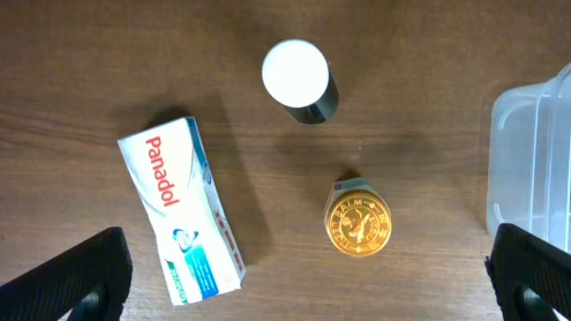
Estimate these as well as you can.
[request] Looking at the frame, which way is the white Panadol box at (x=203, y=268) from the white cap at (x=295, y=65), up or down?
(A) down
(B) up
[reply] A
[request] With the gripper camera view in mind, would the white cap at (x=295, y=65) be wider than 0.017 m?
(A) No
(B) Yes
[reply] B
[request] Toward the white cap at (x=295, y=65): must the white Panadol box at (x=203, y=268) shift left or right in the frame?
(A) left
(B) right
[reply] B
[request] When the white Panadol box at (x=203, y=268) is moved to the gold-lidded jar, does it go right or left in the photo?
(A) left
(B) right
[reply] B
